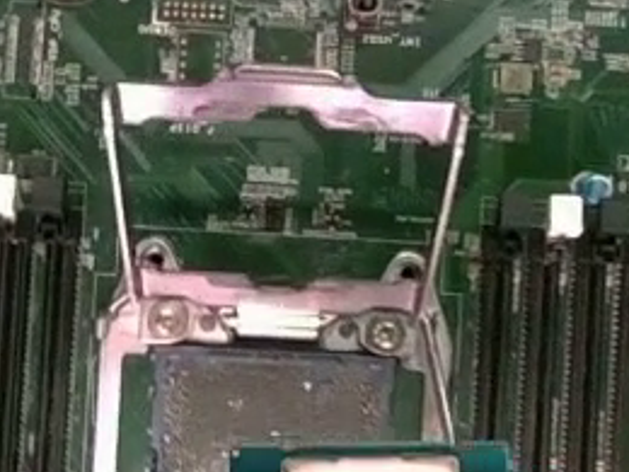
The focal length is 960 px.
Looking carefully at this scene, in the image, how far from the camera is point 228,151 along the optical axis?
8.27 inches

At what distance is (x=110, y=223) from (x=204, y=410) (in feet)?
0.148

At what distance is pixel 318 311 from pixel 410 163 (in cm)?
3.8

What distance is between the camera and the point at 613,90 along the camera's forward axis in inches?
8.34

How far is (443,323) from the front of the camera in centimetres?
21.1

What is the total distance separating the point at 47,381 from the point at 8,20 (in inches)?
3.11

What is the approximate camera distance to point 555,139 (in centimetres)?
21.2

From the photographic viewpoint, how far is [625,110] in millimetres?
212

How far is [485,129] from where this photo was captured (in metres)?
0.211

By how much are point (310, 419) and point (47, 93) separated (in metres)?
0.091

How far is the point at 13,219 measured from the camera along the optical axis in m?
0.194

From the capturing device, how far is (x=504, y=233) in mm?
199

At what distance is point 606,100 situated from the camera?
21.2cm

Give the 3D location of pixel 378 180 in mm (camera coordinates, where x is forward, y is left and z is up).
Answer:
(211, -14, 12)

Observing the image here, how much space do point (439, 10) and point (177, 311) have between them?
0.284ft

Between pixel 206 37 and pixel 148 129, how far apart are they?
2.4 cm

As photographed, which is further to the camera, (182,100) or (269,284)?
(269,284)

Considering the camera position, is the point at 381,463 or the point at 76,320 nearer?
the point at 381,463

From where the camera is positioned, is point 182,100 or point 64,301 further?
point 64,301

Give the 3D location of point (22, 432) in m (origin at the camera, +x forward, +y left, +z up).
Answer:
(0.209, 0.063, -0.042)

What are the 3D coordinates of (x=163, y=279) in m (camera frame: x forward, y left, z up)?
(0.202, 0.032, -0.009)
